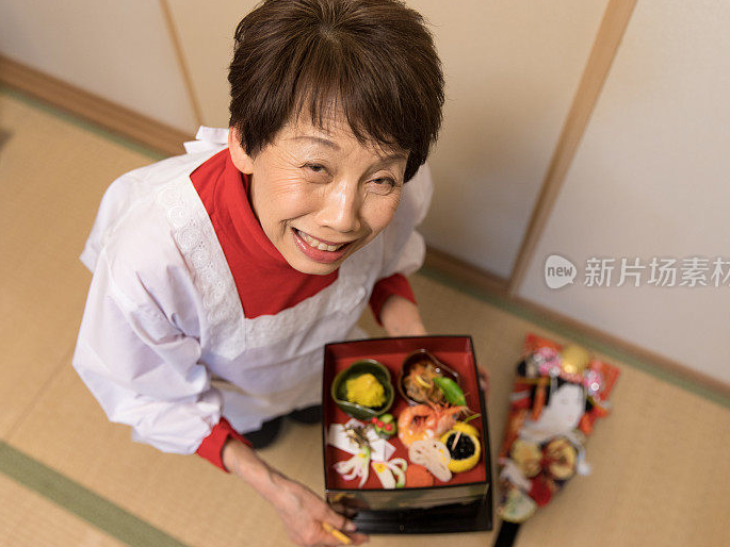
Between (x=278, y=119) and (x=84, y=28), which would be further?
(x=84, y=28)

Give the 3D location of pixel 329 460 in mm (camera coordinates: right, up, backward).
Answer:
(-52, -279, -1023)

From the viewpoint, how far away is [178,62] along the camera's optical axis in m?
1.74

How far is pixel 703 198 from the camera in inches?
51.8

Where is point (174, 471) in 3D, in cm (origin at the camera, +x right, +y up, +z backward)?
(-47, -49, -169)

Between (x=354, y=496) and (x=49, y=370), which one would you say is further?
(x=49, y=370)

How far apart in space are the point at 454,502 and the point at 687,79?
31.3 inches

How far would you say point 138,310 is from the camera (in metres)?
0.93

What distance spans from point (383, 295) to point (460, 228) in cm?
54

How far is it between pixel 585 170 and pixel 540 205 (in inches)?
6.7

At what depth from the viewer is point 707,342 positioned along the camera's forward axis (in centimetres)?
169

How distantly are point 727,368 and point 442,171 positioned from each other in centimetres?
87

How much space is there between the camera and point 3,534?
5.29ft

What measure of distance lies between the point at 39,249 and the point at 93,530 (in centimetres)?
82

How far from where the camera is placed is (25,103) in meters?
2.20

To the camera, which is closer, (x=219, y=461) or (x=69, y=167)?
(x=219, y=461)

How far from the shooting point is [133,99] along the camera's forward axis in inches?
80.4

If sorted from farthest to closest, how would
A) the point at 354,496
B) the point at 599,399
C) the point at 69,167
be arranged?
the point at 69,167, the point at 599,399, the point at 354,496

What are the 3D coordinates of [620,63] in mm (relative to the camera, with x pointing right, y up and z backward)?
(429, 353, -1158)

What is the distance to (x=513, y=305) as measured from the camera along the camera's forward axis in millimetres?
1922

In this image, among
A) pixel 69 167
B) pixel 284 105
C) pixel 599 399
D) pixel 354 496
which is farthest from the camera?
pixel 69 167

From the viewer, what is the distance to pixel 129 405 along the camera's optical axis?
111cm

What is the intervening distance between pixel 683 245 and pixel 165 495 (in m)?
1.32
